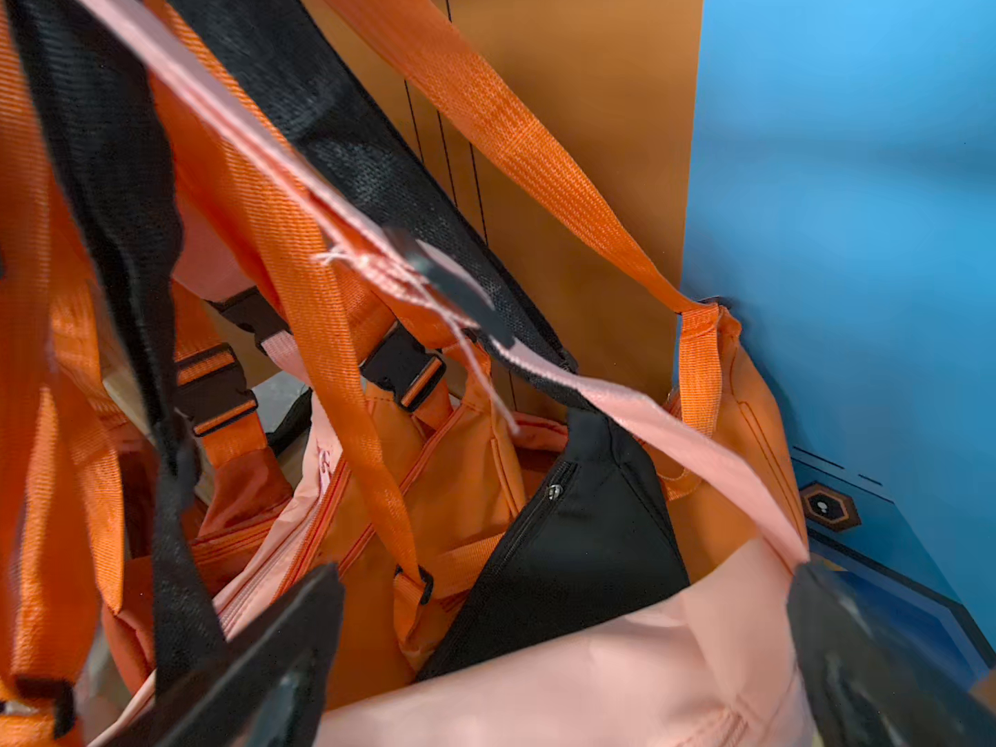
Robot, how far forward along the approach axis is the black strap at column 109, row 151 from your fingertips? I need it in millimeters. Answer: approximately 59 mm
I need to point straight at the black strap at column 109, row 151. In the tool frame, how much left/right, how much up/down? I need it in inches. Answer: 4.6 in left, 2.8 in up
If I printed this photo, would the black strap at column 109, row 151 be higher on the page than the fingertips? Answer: yes
